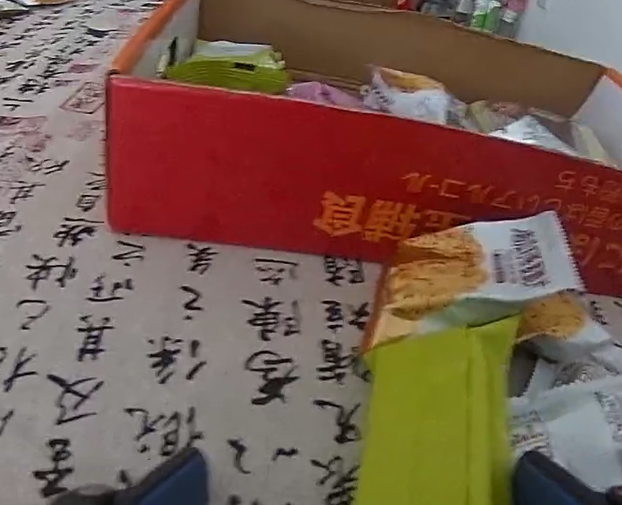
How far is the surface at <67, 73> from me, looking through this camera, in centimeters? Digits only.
38.5
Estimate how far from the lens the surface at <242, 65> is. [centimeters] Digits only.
26.9
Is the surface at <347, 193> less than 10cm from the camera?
No.
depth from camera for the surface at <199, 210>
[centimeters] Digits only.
23.9
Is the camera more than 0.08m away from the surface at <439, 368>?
Yes.
